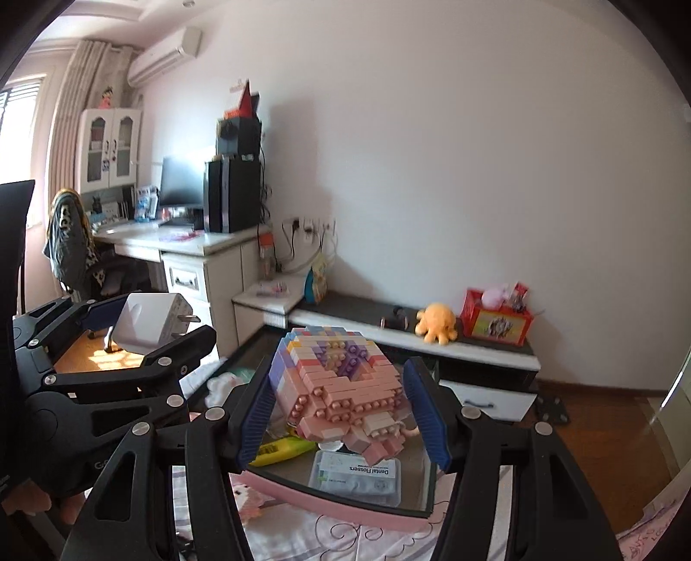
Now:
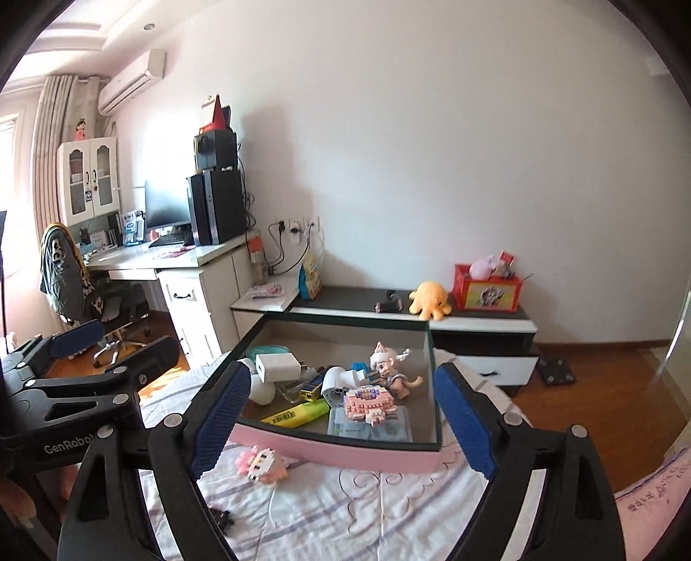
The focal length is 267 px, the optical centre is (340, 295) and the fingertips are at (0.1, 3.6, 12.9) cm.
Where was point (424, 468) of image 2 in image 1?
[408, 527]
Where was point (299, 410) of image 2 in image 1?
[283, 444]
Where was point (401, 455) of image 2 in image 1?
[386, 516]
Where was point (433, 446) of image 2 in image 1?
[423, 514]
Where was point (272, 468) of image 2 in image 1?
[245, 507]
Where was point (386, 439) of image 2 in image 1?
[372, 494]
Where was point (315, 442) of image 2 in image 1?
[294, 490]
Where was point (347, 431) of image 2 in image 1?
[330, 481]
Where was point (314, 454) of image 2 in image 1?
[291, 499]
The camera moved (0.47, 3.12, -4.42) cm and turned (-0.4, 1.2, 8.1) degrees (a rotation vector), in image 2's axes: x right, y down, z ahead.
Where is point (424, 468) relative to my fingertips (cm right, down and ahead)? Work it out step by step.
Same point in image 1: (408, 527)
Lens distortion: too large to triangulate
Depth by eye ≈ 21.9 cm
Right of the camera ≈ 8.5 cm
Down from the camera ≈ 17.4 cm
Offset = (right, down, depth) − fingertips = (8.5, 17.4, 21.9) − (0.1, 3.6, 12.9) = (8.4, 13.8, 9.0) cm
Is that point where the fingertips would close? no
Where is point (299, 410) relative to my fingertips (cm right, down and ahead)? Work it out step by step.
Same point in image 1: (283, 444)
Lens distortion: too large to triangulate
Depth by eye ≈ 29.9 cm
Right of the camera ≈ -4.9 cm
Down from the camera ≈ 13.8 cm
Offset = (right, down, depth) − fingertips = (-4.9, 13.8, 29.9) − (0.1, 3.6, 12.9) = (-5.0, 10.2, 17.0) cm
Is that point where the fingertips would close? no
